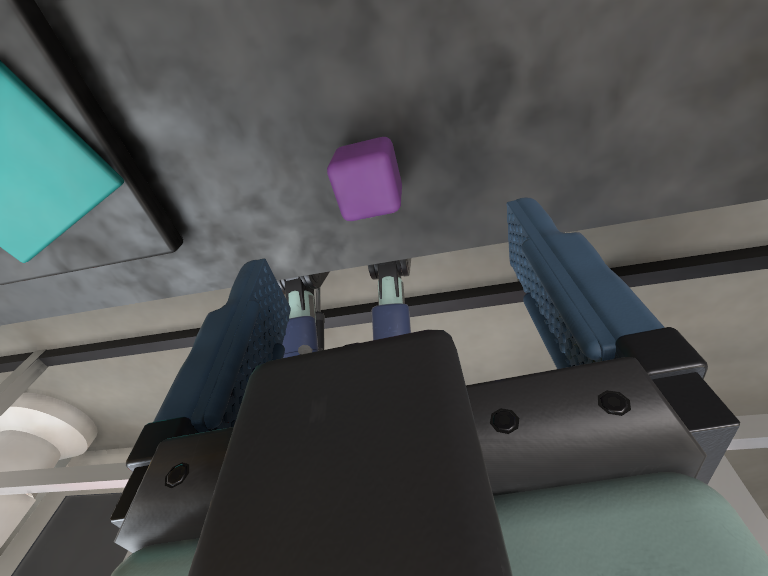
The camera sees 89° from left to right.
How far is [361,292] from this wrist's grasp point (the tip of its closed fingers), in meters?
1.22

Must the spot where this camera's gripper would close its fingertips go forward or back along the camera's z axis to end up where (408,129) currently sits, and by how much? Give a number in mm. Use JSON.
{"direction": "forward", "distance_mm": 94}

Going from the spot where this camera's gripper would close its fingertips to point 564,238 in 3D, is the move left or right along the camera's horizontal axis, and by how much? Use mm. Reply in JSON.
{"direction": "right", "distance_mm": 52}

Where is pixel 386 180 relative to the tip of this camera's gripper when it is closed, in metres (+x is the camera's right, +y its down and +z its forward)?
(-0.001, -0.053, 0.075)

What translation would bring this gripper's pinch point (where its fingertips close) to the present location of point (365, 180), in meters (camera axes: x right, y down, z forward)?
(-0.013, -0.053, 0.075)

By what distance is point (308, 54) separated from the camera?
0.754ft

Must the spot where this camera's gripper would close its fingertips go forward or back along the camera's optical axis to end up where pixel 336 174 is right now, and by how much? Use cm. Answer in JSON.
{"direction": "forward", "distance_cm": 7.4}

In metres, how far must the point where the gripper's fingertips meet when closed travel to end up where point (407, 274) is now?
0.62

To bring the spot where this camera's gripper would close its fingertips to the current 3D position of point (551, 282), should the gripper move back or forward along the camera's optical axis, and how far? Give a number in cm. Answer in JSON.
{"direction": "back", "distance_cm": 5.3}

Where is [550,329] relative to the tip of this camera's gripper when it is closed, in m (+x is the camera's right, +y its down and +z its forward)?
(0.049, 0.024, -0.039)

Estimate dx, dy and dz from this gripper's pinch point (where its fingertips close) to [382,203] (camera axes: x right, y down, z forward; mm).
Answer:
(-3, -41, 84)

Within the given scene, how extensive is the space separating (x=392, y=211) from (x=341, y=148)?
0.05 metres

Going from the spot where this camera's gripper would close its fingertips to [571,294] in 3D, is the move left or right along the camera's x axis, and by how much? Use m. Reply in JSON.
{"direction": "right", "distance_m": 0.046}

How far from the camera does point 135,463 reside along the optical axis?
0.09 metres

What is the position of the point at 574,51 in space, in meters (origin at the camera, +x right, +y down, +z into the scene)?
(0.108, -0.135, 0.221)

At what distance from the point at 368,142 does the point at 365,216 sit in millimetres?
47

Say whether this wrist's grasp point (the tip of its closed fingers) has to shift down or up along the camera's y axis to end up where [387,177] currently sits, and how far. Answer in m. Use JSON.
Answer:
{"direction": "up", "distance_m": 0.054}

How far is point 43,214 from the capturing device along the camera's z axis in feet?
0.91

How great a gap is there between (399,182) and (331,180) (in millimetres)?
46

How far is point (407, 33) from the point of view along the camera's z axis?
0.724 feet
